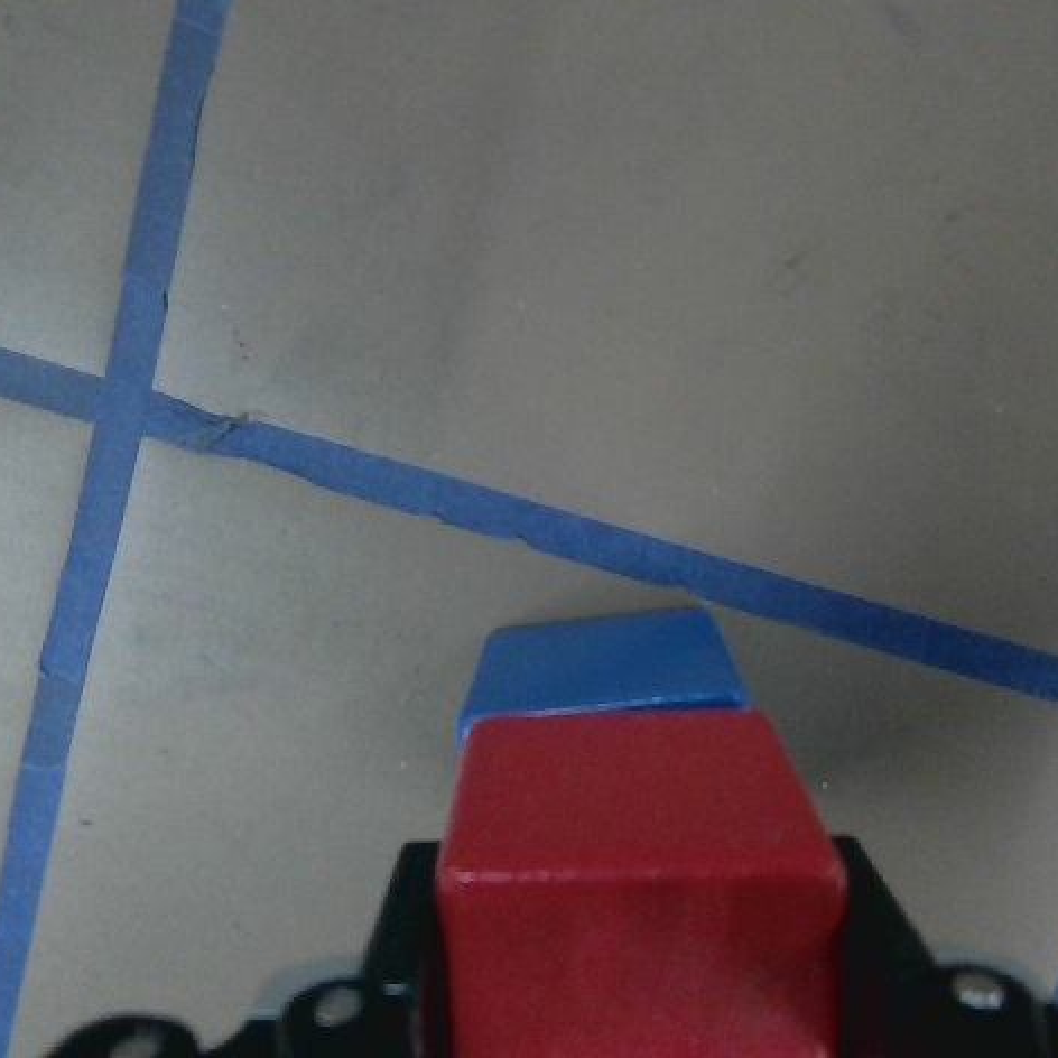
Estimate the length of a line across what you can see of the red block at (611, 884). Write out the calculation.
Real size: about 4.9 cm
Opposite edges: (438, 884), (843, 884)
Apparent size = 843 - 438 = 405 px
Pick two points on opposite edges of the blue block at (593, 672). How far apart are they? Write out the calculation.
Real size: about 4.7 cm
Opposite edges: (471, 690), (727, 653)
Apparent size = sqrt((727 - 471)^2 + (690 - 653)^2) = 259 px
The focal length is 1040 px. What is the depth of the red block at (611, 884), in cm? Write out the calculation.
Depth = focal length * real size / apparent size = 1040 * 4.9 / 405 = 12.6 cm
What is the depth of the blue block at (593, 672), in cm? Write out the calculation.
Depth = focal length * real size / apparent size = 1040 * 4.7 / 259 = 18.9 cm
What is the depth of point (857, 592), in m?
0.217
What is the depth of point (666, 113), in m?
0.200
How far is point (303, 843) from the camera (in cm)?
23.2
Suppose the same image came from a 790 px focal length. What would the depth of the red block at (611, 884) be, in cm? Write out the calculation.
Depth = focal length * real size / apparent size = 790 * 4.9 / 405 = 9.6 cm
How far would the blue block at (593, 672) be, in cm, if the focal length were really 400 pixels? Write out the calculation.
Depth = focal length * real size / apparent size = 400 * 4.7 / 259 = 7.3 cm
